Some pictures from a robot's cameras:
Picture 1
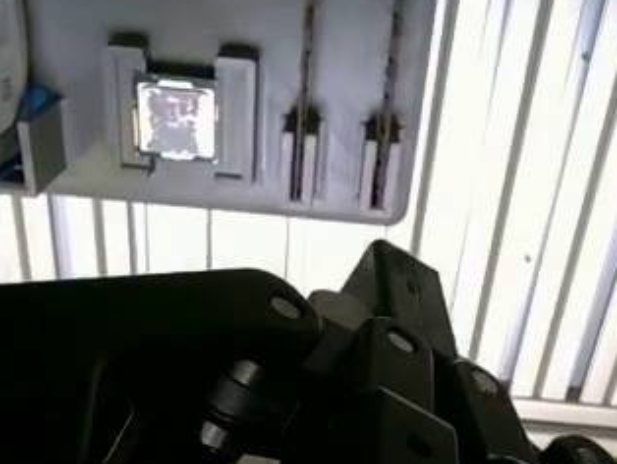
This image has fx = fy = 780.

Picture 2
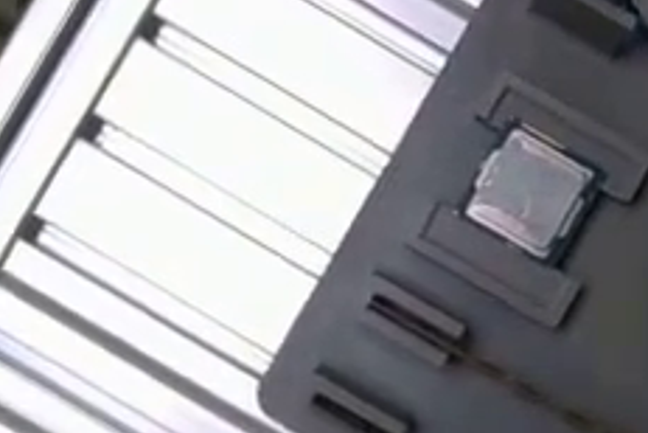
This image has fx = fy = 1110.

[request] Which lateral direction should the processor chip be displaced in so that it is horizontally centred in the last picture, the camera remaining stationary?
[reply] Left
